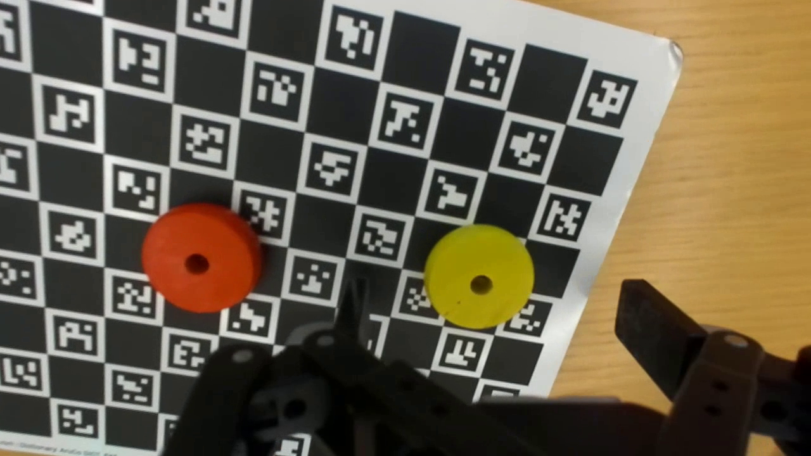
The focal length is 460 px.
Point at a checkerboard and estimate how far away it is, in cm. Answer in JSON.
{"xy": [381, 122], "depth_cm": 14.5}
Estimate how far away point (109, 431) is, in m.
0.184
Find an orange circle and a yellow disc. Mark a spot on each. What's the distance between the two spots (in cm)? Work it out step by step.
Orange circle: pixel (201, 258), depth ≈ 15.5 cm
Yellow disc: pixel (479, 271), depth ≈ 15.4 cm
Difference in the image plane ≈ 9.3 cm
Depth difference = 15.5 − 15.4 = 0.1 cm
Distance = √(difference in the image plane² + depth difference²) = √(9.3² + 0.1²) = 9.3 cm
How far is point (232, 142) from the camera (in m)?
0.145
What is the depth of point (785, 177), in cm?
17.6
